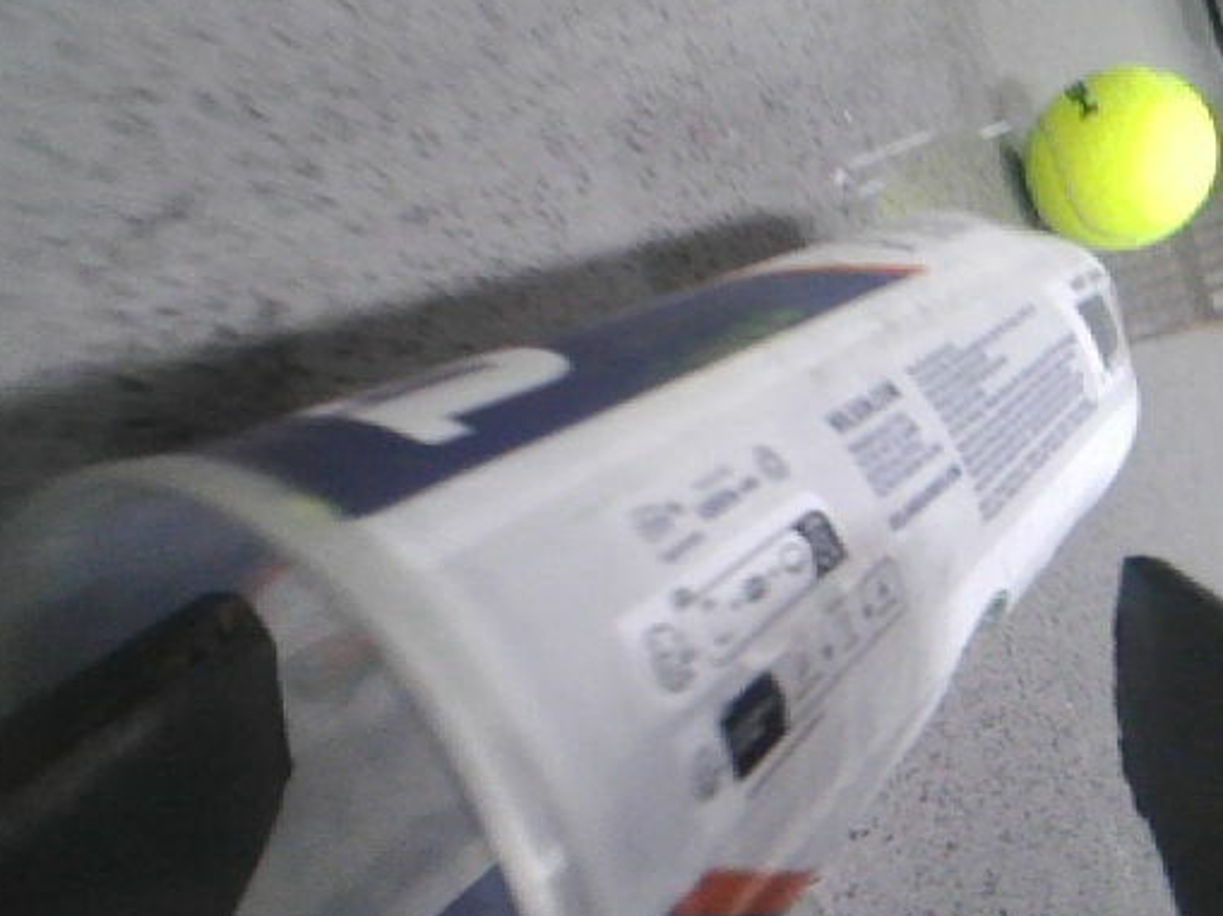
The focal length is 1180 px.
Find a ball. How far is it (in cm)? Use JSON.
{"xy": [1123, 143], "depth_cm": 39.5}
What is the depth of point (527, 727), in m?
0.086
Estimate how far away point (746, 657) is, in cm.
10.8
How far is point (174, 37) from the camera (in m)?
0.159
